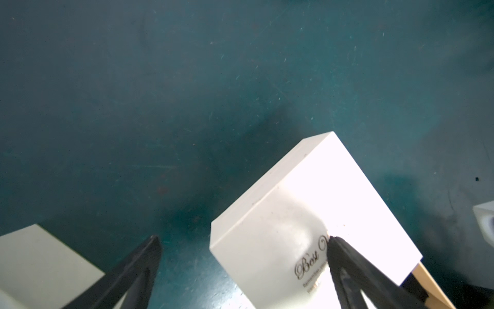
How far do I need to slide sideways to line up with the white box near [314, 197], in inches?
right: 1.4
For the gripper to line up with the white box near [314, 197], what vertical move in the gripper's own frame is needed, in inches?
up: 1.0
Tell me the distance from the viewpoint to the white box near [314, 197]. (Unit: inches) Digits only.
3.6
